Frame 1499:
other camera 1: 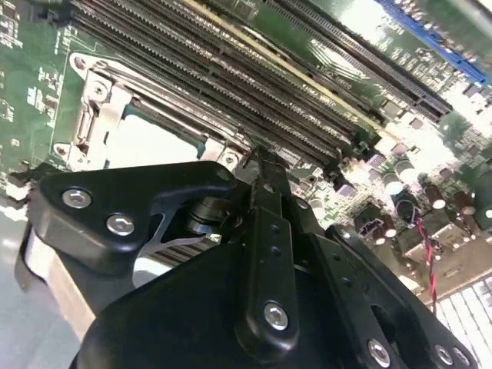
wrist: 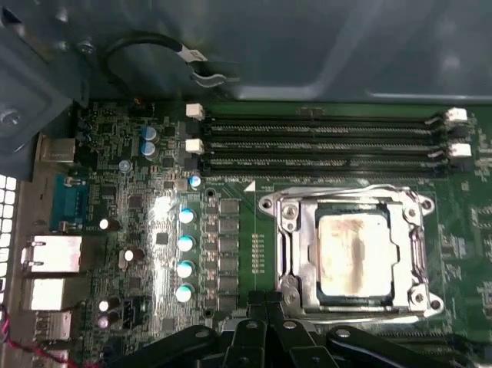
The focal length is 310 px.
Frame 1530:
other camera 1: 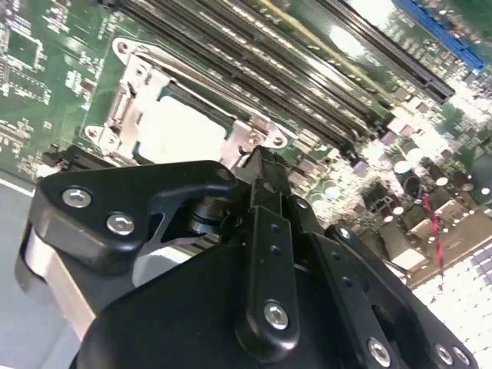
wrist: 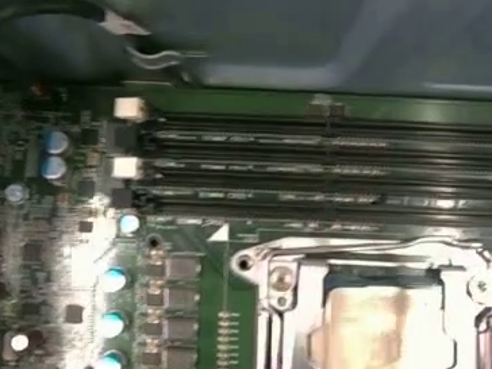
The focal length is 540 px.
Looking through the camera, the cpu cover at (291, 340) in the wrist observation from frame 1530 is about 18 centimeters away.
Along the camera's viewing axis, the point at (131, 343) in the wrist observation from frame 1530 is 18 centimeters out.
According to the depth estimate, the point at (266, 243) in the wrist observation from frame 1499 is 17 centimeters from the camera.
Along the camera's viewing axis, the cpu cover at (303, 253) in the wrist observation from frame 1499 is 17 centimeters out.
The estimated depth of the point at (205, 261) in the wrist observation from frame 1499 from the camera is 17 centimeters.
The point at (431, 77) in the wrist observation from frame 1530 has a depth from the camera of 19 centimeters.
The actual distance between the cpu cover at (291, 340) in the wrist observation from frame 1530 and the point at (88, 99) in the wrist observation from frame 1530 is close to 11 centimeters.
